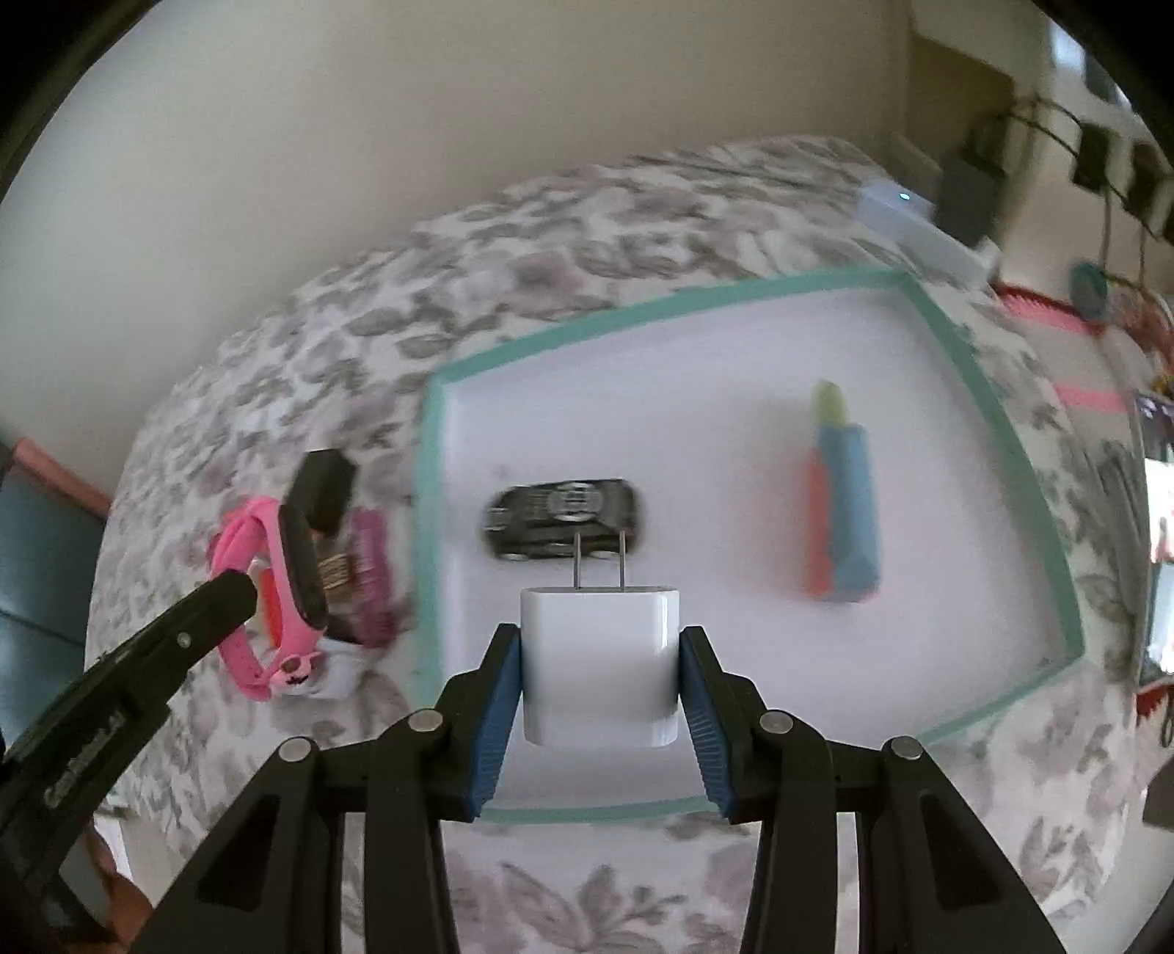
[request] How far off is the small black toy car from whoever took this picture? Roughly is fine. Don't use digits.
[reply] one hundred eighty-five millimetres
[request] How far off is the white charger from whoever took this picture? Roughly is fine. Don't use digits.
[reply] one hundred four millimetres
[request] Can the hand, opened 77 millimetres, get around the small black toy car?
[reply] yes
